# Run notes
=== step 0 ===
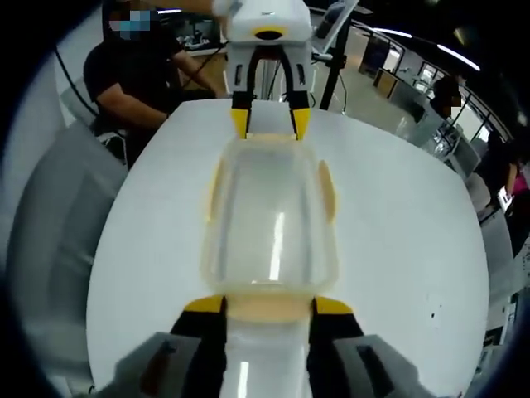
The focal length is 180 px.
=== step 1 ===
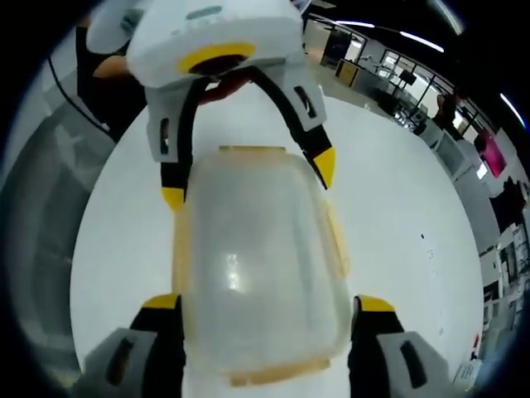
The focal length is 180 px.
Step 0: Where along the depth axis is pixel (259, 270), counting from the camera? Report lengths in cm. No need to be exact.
About 19 cm.
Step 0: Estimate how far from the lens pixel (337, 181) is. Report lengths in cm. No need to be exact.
About 27 cm.
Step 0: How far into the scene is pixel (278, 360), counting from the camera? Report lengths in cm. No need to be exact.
About 14 cm.
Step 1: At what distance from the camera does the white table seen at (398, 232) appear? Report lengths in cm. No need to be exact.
About 22 cm.
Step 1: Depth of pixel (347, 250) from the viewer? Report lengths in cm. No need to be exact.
About 20 cm.
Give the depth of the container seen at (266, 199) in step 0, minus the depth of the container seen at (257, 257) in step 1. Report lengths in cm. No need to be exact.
9 cm.
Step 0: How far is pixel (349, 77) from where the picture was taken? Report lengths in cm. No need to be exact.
About 288 cm.
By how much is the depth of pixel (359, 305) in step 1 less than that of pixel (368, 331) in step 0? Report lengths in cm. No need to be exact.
8 cm.
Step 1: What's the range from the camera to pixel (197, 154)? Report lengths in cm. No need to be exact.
About 24 cm.
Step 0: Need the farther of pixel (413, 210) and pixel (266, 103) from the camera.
Pixel (266, 103).
